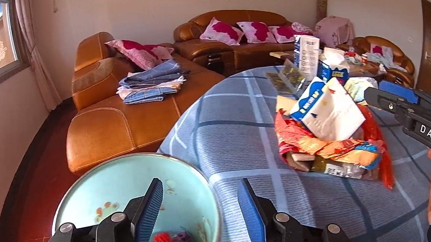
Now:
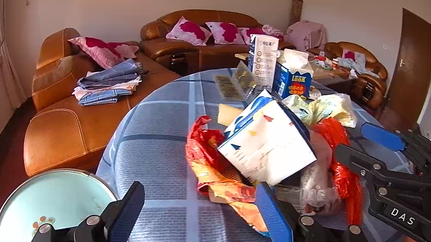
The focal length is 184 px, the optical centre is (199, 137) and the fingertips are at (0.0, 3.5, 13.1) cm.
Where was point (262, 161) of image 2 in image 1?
[331, 126]
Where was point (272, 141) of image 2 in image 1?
[336, 108]
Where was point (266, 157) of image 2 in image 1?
[334, 123]
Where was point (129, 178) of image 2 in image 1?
[216, 155]
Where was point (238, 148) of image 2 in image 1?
[315, 116]
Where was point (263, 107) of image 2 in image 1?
[324, 85]
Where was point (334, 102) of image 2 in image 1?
[363, 86]
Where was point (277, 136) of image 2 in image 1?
[339, 104]
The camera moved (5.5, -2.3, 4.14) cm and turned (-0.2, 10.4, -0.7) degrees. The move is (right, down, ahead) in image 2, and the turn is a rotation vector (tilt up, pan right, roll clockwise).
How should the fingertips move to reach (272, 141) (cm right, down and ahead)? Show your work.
Match in image 1: (336, 108)
Lens distortion: too large to triangulate
Depth ≈ 14.9 cm
Right of the camera ≈ 6.2 cm
Down from the camera ≈ 0.3 cm
From the fingertips = (right, down, depth) - fingertips = (6.2, 0.3, 14.9) - (0.0, 3.5, 13.1) = (6.2, -3.2, 1.8) cm
Would the fingertips close on that exact spot? no
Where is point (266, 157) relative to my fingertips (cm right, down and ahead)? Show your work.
Match in image 1: (334, 123)
Lens distortion: too large to triangulate
Depth ≈ 15.4 cm
Right of the camera ≈ 5.9 cm
Down from the camera ≈ 1.8 cm
From the fingertips = (right, down, depth) - fingertips = (5.9, 1.8, 15.4) - (0.0, 3.5, 13.1) = (5.9, -1.7, 2.3) cm
Would the fingertips close on that exact spot? no
